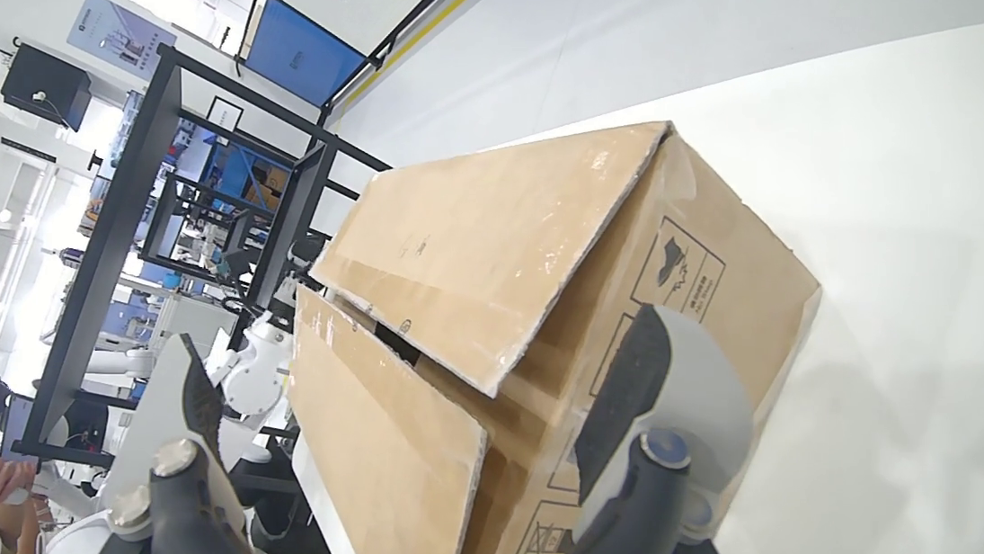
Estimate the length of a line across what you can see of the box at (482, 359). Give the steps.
True span ≈ 31.6 cm
Edge pixels: (306, 439), (769, 231)
Span in pixels = √((769 - 306)² + (439 - 231)²) = 508 px
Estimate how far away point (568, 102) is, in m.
1.53
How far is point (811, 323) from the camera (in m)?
0.24
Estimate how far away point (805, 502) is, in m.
0.22
